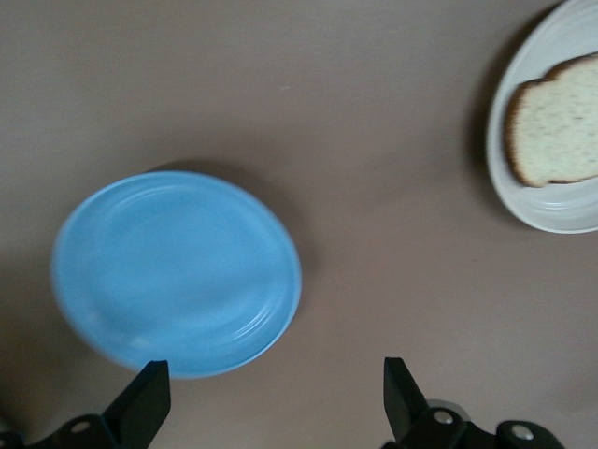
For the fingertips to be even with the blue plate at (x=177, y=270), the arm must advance six inches.
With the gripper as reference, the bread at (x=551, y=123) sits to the right.
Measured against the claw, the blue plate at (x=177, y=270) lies left.
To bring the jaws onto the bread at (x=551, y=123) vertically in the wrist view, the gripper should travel five inches up.
